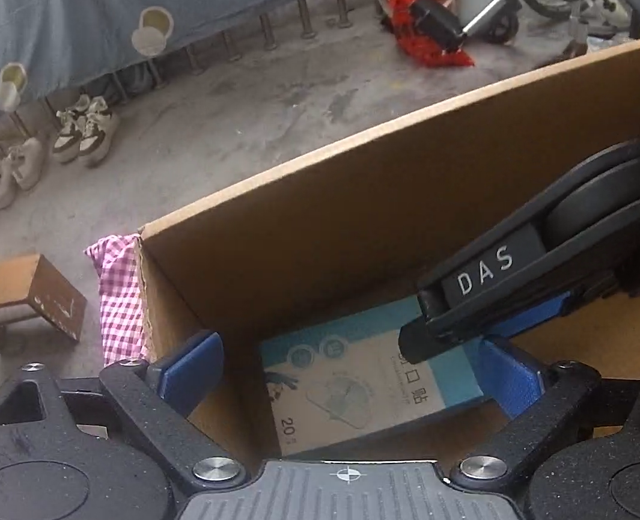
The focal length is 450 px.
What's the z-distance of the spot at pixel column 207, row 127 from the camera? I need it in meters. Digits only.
1.26

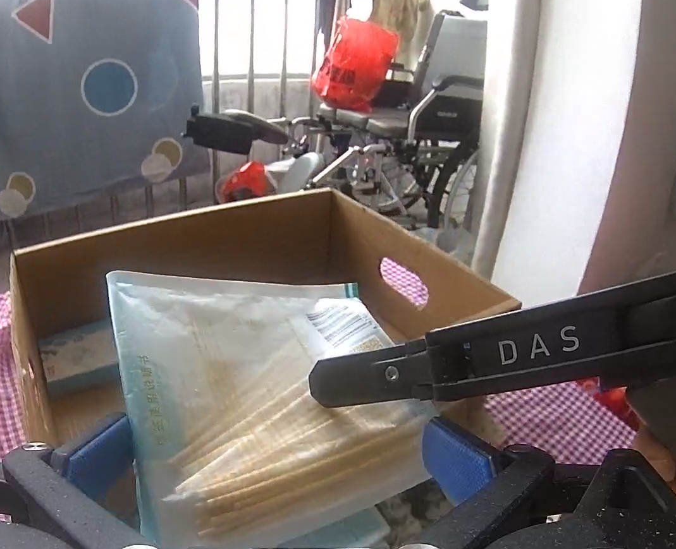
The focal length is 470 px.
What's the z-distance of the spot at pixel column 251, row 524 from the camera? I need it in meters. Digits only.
0.12

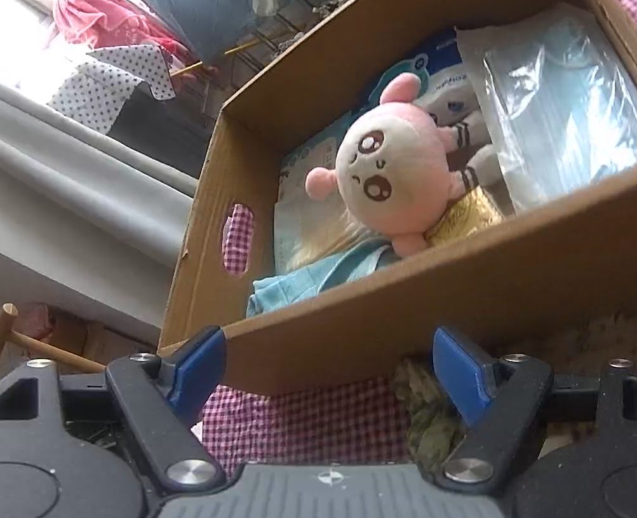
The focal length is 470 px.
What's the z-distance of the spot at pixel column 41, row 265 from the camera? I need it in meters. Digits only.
1.12

